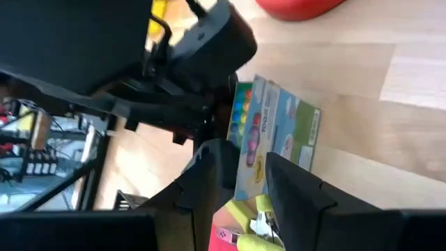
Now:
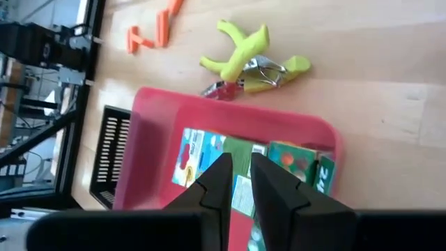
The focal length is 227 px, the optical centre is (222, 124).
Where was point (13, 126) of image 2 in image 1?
[49, 129]
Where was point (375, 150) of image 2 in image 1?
out of view
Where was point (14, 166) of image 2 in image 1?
[47, 166]
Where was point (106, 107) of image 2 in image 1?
[118, 192]
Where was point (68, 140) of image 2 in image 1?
[87, 186]
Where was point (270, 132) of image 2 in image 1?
out of view
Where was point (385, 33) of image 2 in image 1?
out of view
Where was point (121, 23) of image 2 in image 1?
hidden
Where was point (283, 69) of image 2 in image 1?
out of view
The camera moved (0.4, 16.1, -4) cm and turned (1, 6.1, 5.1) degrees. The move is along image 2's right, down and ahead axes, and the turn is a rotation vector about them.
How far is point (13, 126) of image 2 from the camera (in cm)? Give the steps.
In image 1: (49, 129)
Lens distortion: small
With the camera's turn undone = (49, 129) rotated by (-1, -6.1, -5.1) degrees = (9, 152)
Disparity in y = 152 − 126 = 26 px
Pixels from centre = 152 − 124 = 28 px
Depth = (focal length × move down − pixels from centre × move ahead) ÷ disparity = (227 × 16.1 − 28 × (-4)) ÷ 26 = (3654.7 − (-112)) ÷ 26 = 3766.7 ÷ 26 = 144.9 cm
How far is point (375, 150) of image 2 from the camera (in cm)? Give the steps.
In image 1: out of view, so can't triangulate
Estimated depth ≈ 18.6 cm
